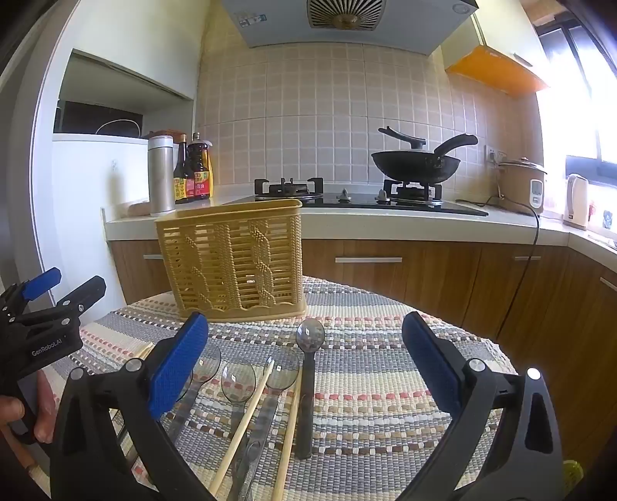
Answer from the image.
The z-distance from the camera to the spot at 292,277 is 29.5 centimeters.
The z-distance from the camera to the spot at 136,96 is 64.8 centimeters.
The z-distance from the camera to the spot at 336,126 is 93.6 centimeters.
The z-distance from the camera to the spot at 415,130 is 91.4 centimeters.
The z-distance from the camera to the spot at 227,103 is 91.5 centimeters.
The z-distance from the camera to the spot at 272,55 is 83.4 centimeters.
